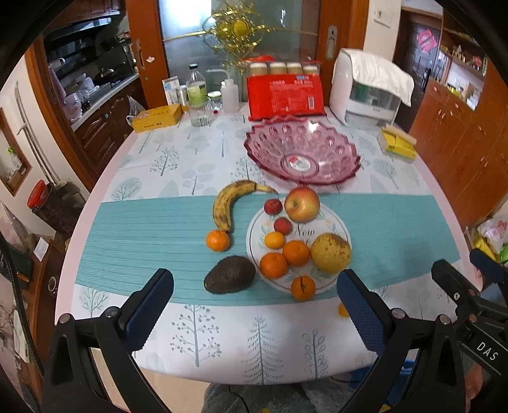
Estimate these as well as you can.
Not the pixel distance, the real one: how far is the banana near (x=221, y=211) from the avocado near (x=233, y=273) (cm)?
13.0 cm

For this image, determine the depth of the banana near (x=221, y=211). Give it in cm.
35.8 cm

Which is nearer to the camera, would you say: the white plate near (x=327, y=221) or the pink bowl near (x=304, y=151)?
the white plate

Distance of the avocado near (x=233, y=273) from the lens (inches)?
10.6 in

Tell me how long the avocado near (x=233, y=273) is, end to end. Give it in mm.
76 mm

